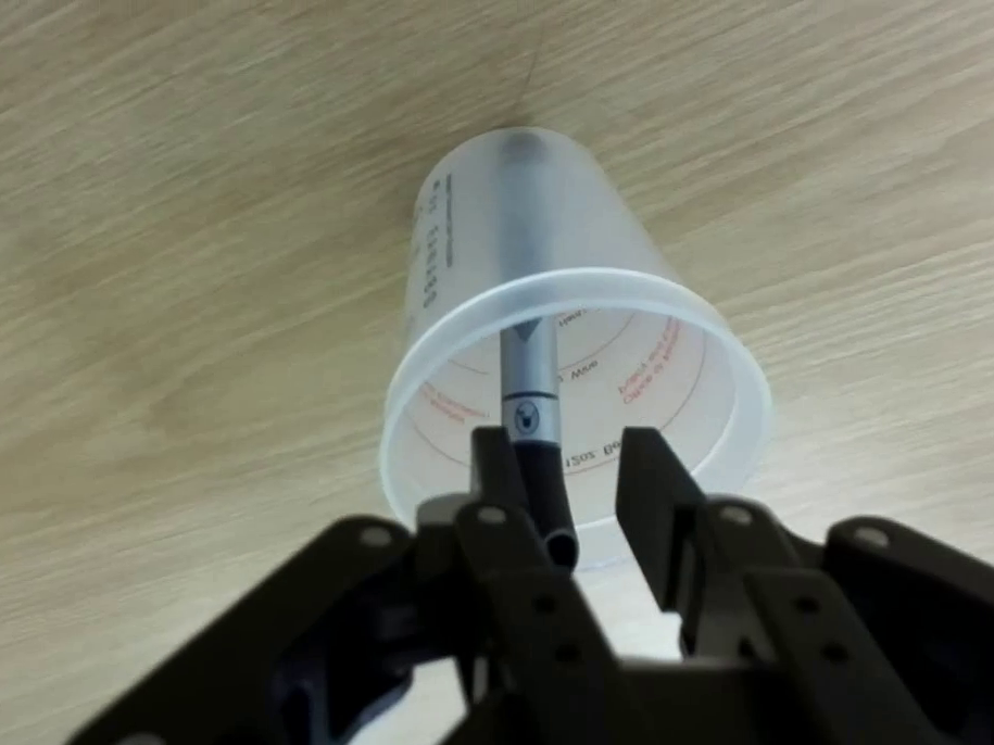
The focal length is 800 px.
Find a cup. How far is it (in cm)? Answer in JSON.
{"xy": [467, 234], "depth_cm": 19.6}
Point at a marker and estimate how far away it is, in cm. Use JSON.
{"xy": [528, 380], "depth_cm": 19.9}
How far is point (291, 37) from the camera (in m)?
0.224
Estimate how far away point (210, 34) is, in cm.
22.2
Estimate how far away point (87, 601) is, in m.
0.395
